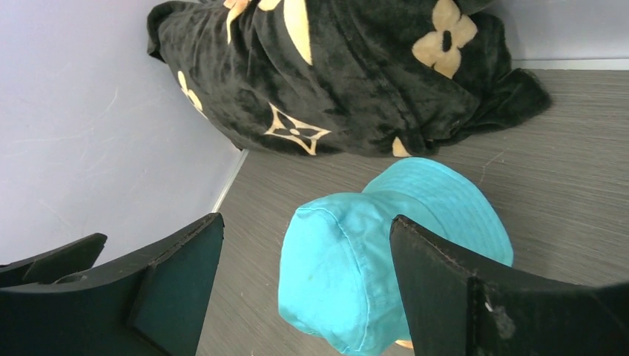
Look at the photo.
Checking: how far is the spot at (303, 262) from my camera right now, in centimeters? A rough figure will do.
~28 cm
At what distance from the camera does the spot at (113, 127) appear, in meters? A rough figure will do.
~0.69 m
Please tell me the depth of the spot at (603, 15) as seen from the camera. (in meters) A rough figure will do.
~0.37 m
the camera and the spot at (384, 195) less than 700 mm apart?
yes
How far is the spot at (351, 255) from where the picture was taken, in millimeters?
~245 mm
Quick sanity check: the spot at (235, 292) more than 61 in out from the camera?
no
